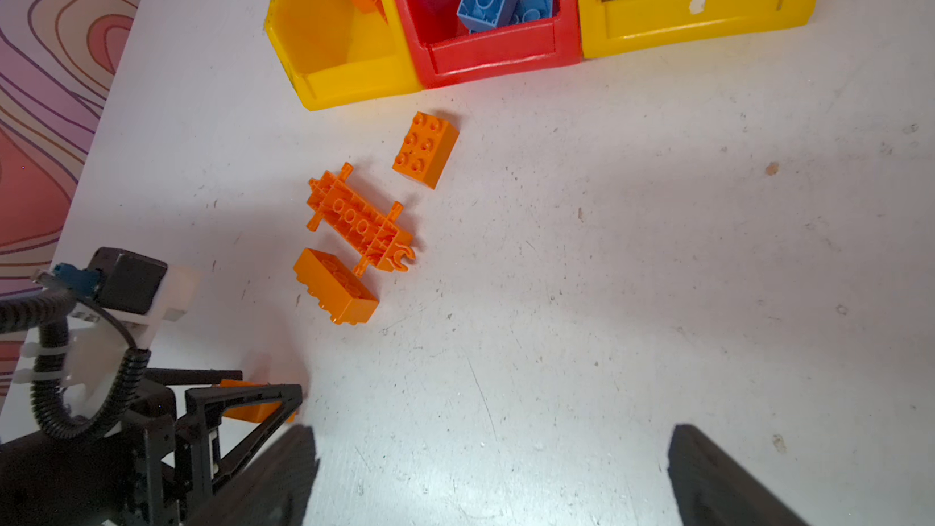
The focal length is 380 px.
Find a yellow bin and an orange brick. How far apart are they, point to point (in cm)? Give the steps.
Yellow bin: at (757, 0), depth ≈ 20.6 cm
Orange brick: at (431, 138), depth ≈ 29.2 cm
Difference in the image plane ≈ 19.6 cm
Depth difference = 29.2 − 20.6 = 8.6 cm
Total distance = √(difference in the image plane² + depth difference²) = √(19.6² + 8.6²) = 21.4 cm
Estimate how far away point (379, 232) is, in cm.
28.5
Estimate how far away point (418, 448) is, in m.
0.260
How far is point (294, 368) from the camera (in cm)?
31.5
